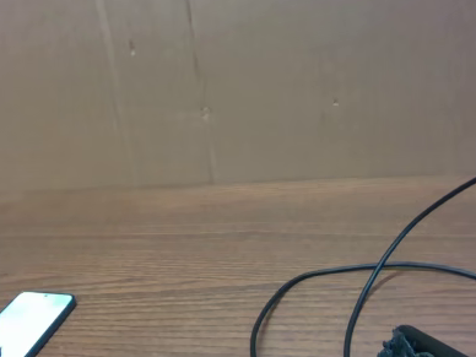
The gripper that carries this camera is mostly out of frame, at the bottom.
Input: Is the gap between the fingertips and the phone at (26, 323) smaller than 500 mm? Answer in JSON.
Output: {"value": true}
